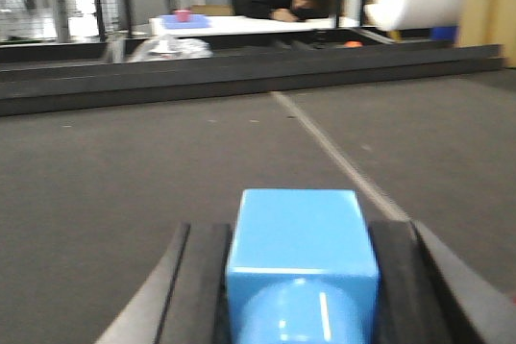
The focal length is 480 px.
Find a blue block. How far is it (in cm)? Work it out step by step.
Position in the image: (303, 273)
Endpoints: (227, 281), (378, 281)
Apparent span = 378 − 227 = 151 px
Physical span ≈ 2.8 cm
Distance from the camera = focal length × physical span / apparent span = 480 × 2.8 / 151 = 8.9 cm
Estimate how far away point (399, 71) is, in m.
1.363
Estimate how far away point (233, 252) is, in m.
0.095
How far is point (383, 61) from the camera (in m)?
1.332
